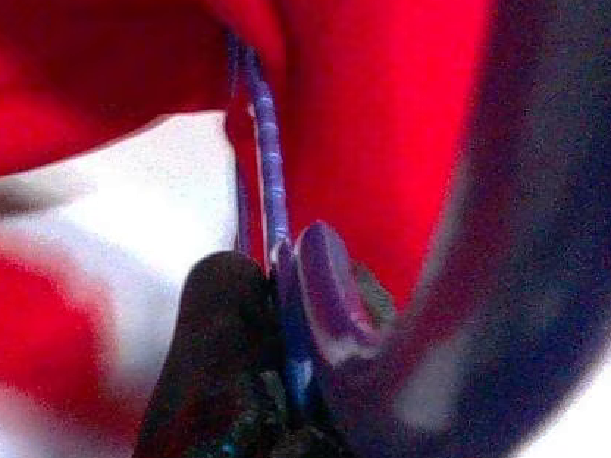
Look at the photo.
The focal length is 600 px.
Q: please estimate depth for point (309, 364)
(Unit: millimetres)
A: 66mm
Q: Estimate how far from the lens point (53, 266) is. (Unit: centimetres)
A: 24.0cm
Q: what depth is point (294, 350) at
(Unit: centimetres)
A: 6.9cm
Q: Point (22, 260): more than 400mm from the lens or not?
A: no
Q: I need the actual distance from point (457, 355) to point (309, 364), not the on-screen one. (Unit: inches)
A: 0.9in
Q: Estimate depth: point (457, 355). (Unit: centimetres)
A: 4.6cm
